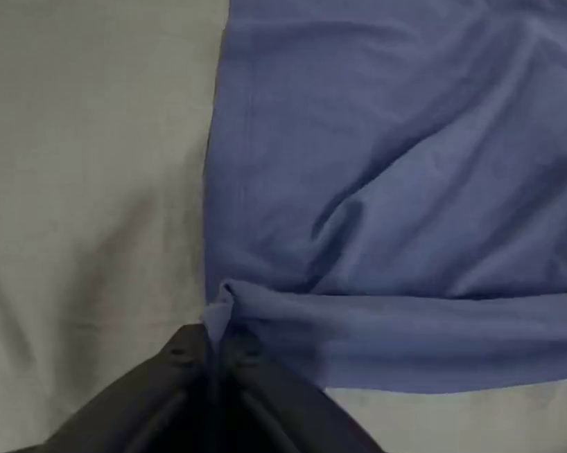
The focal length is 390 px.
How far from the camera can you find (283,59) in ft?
0.74

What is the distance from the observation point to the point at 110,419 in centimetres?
6.7

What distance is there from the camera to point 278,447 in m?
0.07

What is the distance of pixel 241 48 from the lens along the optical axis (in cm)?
22.3

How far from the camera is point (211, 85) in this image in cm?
20.7

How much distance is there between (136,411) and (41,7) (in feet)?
0.89

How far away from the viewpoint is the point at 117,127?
18.3cm

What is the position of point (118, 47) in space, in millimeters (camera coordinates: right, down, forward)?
(-98, -108, 205)

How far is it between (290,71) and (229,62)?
0.04 metres

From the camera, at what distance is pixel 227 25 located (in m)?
0.23

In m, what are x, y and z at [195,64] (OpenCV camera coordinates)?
(-0.050, -0.095, 0.212)

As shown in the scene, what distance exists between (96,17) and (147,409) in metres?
0.24

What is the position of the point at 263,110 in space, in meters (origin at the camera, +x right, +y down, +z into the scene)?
(-0.010, -0.063, 0.209)

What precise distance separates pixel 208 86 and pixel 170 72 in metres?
0.03

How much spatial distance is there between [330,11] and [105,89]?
166 mm

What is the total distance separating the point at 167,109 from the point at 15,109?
0.285 ft

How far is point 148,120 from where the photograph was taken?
189mm

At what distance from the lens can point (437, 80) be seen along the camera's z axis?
243 millimetres
